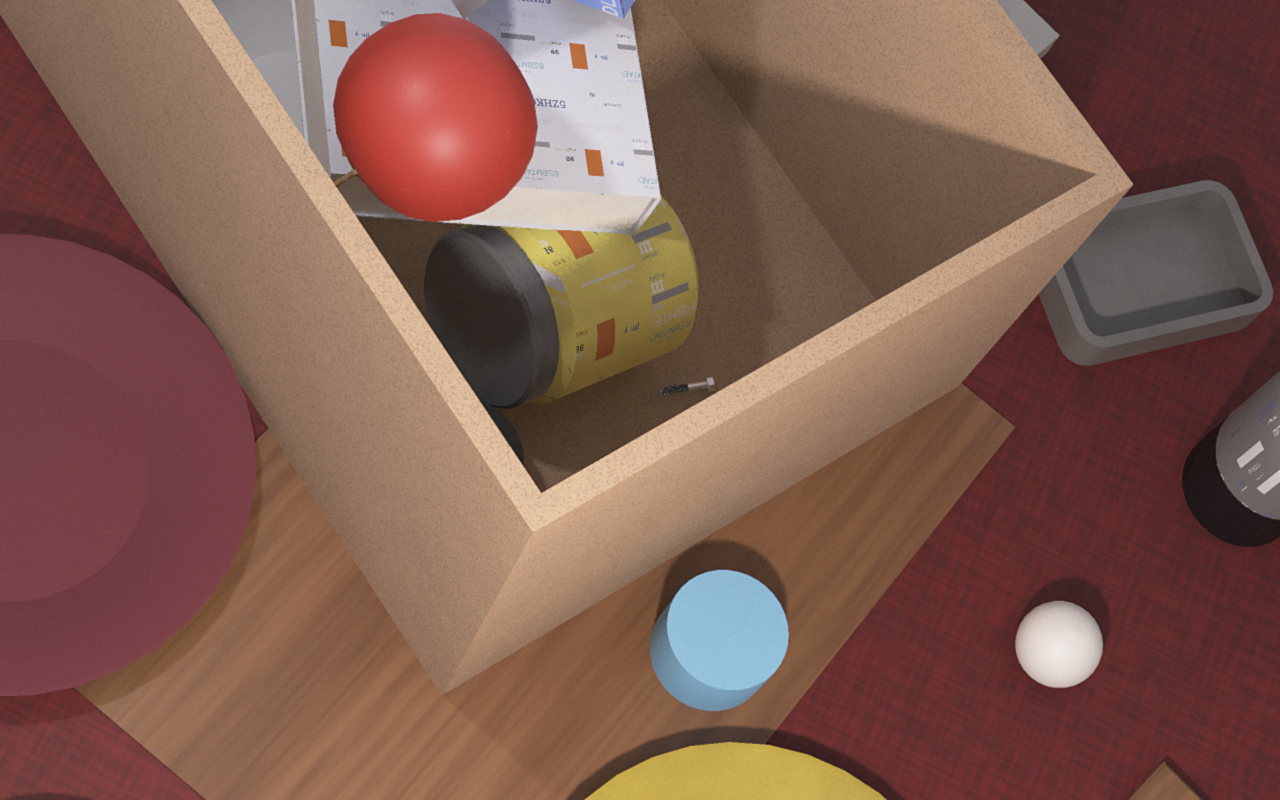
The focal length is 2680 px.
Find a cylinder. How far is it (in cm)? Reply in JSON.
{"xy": [719, 640], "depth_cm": 118.3}
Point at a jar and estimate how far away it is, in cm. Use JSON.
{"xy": [558, 304], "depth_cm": 115.5}
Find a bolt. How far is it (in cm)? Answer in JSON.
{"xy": [686, 387], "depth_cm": 125.5}
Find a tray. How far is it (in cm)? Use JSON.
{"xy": [1158, 276], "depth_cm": 134.3}
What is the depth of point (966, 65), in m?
1.14
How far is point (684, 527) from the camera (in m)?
1.18
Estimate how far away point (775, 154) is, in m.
1.31
